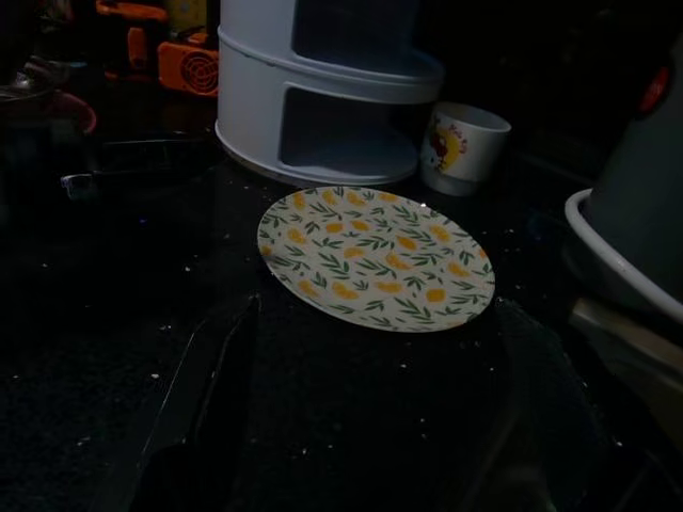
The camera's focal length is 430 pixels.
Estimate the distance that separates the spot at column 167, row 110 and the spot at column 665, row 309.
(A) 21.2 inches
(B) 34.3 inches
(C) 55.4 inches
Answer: A
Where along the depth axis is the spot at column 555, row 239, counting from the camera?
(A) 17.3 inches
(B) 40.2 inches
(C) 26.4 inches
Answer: A
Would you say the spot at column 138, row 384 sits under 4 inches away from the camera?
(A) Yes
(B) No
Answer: B
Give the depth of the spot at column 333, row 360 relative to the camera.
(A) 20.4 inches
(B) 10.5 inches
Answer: B
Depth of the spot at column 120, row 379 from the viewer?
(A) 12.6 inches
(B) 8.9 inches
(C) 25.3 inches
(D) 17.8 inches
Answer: B
